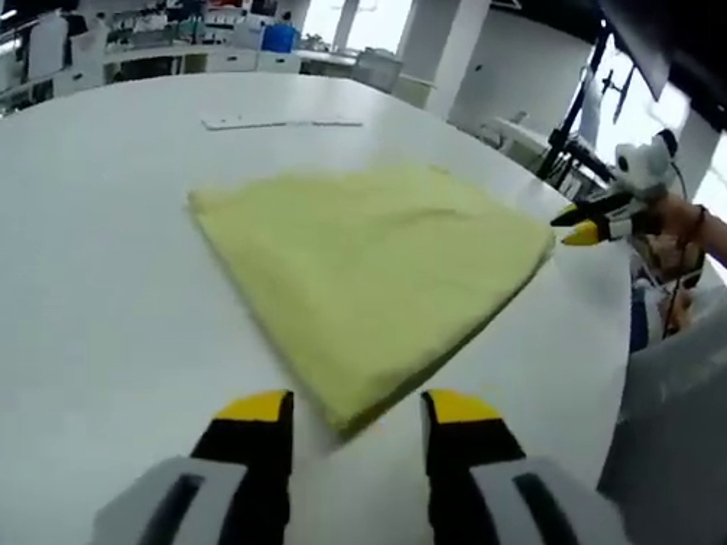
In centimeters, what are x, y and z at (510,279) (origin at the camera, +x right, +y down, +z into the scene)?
(14.4, 0.8, 27.4)

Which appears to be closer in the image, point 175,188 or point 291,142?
point 175,188

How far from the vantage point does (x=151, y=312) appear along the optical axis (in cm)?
14.8

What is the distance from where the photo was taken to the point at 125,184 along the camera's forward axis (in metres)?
0.227

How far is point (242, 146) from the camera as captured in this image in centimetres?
34.2

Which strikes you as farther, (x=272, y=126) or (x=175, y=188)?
(x=272, y=126)

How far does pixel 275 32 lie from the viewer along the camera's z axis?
1968 millimetres

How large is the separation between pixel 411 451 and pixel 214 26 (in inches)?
252.87

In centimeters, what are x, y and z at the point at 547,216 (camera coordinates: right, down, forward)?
(33.4, -10.0, 47.6)

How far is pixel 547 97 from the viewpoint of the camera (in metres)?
3.572

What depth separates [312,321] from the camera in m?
0.175

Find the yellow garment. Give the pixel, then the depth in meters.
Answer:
[370,273], 0.223 meters

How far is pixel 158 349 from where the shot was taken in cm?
13.5

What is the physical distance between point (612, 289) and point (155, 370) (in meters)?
0.537

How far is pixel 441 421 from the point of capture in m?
0.092

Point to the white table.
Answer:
(38, 288)

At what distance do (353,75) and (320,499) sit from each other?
3.019 metres

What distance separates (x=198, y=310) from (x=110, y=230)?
11.9 cm

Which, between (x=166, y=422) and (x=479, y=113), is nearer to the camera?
(x=166, y=422)
